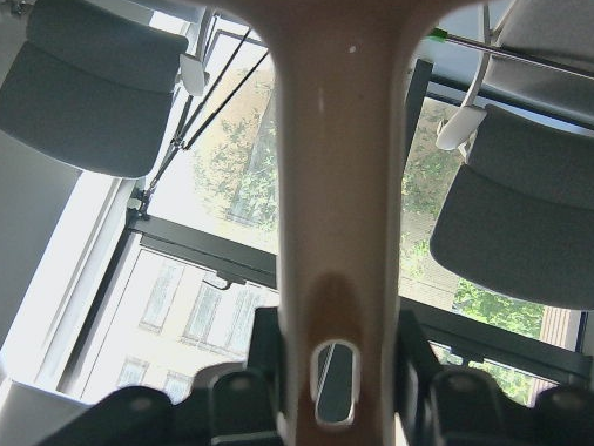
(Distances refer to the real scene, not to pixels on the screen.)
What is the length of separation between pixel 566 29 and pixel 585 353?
1363mm

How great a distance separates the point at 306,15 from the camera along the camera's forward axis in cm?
12.0

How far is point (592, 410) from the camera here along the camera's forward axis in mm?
100

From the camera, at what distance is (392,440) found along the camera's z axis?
0.466 ft

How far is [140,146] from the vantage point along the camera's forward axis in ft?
4.683

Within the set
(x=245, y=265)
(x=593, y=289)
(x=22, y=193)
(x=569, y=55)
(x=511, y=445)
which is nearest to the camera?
(x=511, y=445)

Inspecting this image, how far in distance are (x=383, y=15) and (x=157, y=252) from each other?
2085 millimetres

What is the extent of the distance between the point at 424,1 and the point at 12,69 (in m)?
1.447

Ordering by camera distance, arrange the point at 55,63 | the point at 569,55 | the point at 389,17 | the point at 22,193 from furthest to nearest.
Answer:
the point at 22,193 → the point at 55,63 → the point at 569,55 → the point at 389,17

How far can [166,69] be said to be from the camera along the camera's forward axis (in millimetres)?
1395

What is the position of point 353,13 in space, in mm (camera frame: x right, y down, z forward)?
(13, -46, 119)

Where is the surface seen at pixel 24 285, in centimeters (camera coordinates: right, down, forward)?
(-85.6, 19.7, 170.2)

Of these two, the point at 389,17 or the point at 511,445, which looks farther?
the point at 389,17

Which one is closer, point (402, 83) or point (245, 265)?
point (402, 83)

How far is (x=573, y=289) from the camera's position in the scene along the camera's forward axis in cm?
113.5

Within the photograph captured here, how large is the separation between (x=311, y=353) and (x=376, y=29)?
7.7cm

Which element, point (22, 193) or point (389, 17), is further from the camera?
point (22, 193)

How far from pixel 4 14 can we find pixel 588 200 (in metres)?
1.411

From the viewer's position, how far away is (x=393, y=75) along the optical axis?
0.404 ft

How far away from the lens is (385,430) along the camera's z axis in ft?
0.461

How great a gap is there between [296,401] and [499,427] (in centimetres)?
5.7

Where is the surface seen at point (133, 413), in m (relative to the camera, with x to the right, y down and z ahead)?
(-0.029, 0.034, 0.097)

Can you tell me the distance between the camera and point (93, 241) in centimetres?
207.7
